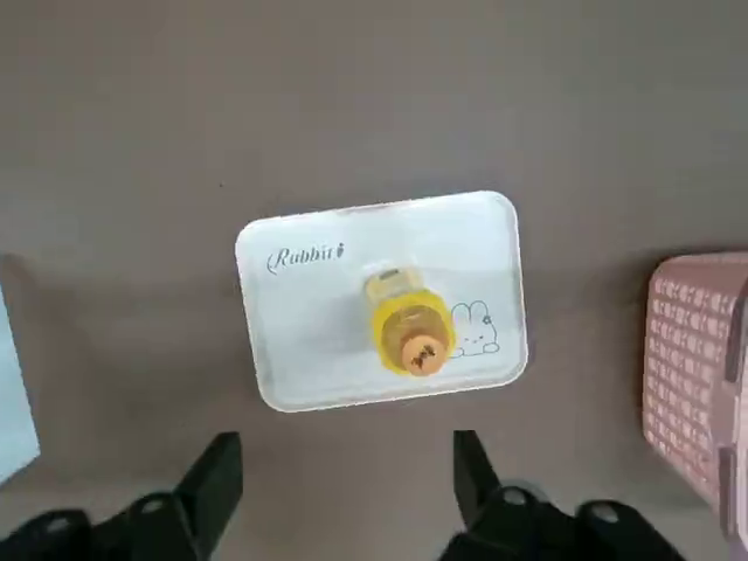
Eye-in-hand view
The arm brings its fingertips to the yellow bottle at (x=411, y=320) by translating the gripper 3.3 centimeters right, 0.9 centimeters up and 16.2 centimeters forward.
